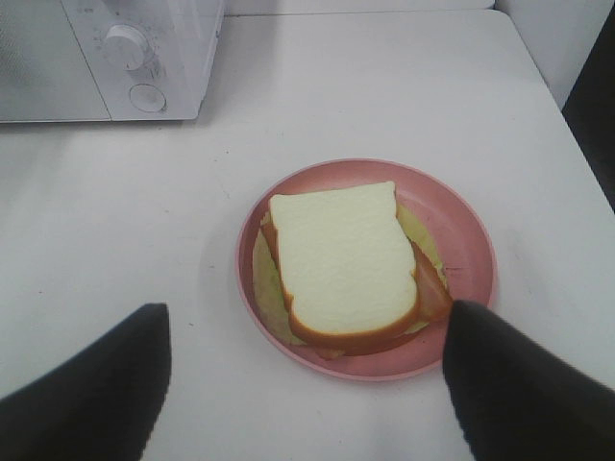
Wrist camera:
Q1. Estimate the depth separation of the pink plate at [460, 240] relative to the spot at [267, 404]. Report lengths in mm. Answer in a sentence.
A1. The additional distance from the camera to the pink plate at [460, 240], beyond the spot at [267, 404], is 72 mm.

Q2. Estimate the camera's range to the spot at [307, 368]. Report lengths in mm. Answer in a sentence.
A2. Along the camera's viewing axis, the spot at [307, 368] is 349 mm out.

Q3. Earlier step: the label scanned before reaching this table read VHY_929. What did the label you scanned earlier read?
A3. VHY_929

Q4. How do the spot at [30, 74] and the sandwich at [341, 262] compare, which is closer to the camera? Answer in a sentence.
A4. Of the spot at [30, 74] and the sandwich at [341, 262], the shallower in depth is the sandwich at [341, 262].

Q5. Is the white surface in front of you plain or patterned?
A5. The white surface looks plain, with no printed pattern on it.

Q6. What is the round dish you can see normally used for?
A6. It is normally used for holding or serving food.

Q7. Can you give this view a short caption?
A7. Bread on a round dish

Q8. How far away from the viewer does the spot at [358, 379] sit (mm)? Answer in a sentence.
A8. The camera is separated from the spot at [358, 379] by 322 mm.

